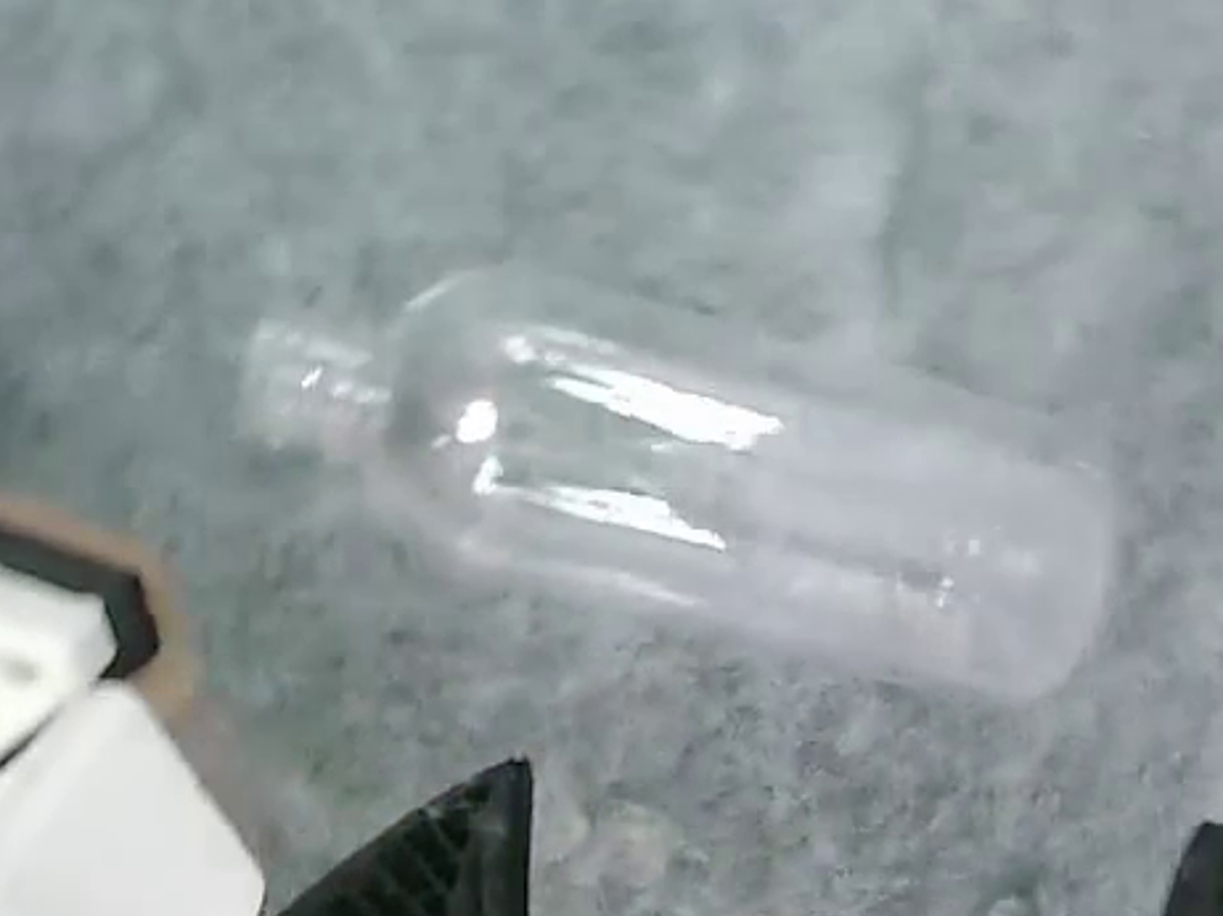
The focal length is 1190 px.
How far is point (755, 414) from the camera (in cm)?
18.5
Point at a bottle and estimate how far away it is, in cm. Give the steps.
Location: (581, 440)
Edges: (249, 351), (1107, 589)
Size in pixels = √((1107 − 249)² + (589 − 351)²) = 890 px
Real size ≈ 14.2 cm
Distance from the camera = focal length × real size / size in pixels = 1190 × 14.2 / 890 = 19.0 cm
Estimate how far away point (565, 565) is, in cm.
19.2
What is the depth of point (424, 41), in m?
0.164
